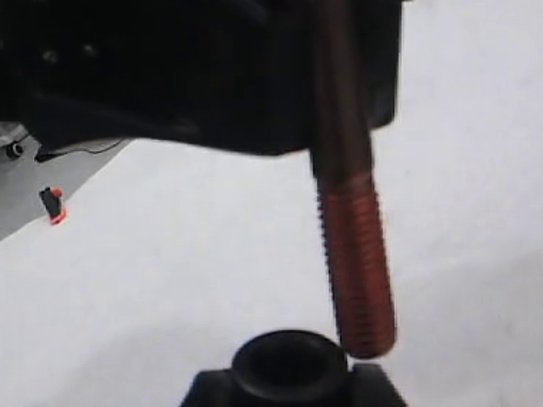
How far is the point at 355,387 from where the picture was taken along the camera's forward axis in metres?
0.107

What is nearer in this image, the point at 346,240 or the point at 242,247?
the point at 346,240

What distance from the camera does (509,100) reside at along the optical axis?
0.514 m

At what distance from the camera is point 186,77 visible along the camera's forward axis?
132 millimetres

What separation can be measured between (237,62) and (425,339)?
305 mm

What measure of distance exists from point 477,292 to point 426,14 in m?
0.337

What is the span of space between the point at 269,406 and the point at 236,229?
451 millimetres

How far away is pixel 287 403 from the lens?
3.91 inches

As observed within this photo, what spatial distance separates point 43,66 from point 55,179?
96.82 inches

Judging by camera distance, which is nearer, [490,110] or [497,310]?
[497,310]

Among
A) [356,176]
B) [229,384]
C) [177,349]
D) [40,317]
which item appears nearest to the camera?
[229,384]

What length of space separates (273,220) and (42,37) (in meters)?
0.398

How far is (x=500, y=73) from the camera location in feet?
1.772

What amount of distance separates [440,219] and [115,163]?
0.379 meters

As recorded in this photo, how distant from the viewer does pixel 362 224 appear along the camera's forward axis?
137 mm

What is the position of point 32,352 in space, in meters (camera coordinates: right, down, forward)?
(-0.189, 0.117, 0.558)

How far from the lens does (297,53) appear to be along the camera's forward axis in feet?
0.405

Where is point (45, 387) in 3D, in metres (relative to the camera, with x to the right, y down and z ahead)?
(-0.166, 0.135, 0.519)

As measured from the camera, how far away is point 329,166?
13.3 cm

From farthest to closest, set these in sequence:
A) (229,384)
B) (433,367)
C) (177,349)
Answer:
(177,349)
(433,367)
(229,384)

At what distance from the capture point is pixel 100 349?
522 millimetres

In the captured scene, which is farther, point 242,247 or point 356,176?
point 242,247

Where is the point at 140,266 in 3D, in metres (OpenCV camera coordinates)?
(-0.106, 0.051, 0.572)
